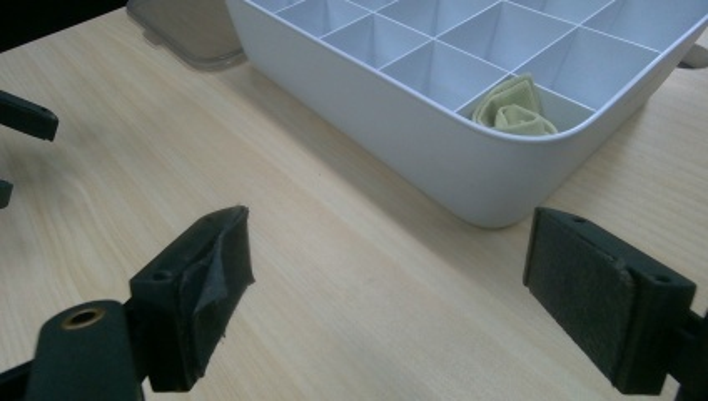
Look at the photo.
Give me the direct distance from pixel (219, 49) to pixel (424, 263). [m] About 0.305 metres
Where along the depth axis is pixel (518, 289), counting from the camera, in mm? About 195 millimetres
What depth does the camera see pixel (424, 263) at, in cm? About 20.9 centimetres
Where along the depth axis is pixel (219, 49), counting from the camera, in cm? About 36.9 centimetres
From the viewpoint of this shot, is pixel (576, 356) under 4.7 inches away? No
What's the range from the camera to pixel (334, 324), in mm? About 191 millimetres
